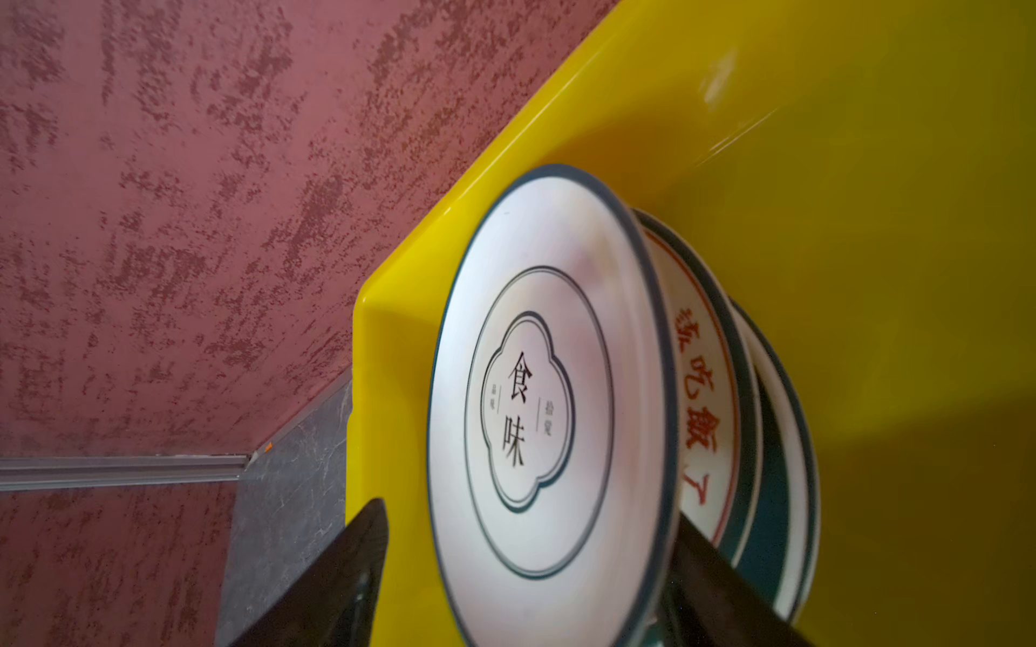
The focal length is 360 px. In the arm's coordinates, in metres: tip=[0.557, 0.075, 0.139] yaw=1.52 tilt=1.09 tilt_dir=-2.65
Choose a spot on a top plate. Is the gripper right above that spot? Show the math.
Top plate: pixel (533, 403)
Going straight down, the gripper lands at: (563, 514)
Error right in the picture ≈ -0.018 m
Error up in the picture ≈ 0.034 m
Picture right, in the arm's axes = (cos(yaw), sin(yaw)) = (cos(1.52), sin(1.52)) = (0.051, 0.999)
Picture up, in the arm's axes = (-sin(yaw), cos(yaw)) = (-0.999, 0.051)
Move = error right × picture right + error up × picture up = -0.018 × (0.051, 0.999) + 0.034 × (-0.999, 0.051) = (-0.035, -0.016) m
New position = tip + move = (0.557, 0.075) + (-0.035, -0.016) = (0.522, 0.059) m
Distance to move = √((-0.035)² + (-0.016)²) = 0.038 m
Lined up (within 0.02 m)? 0.038 ≥ 0.02, so no
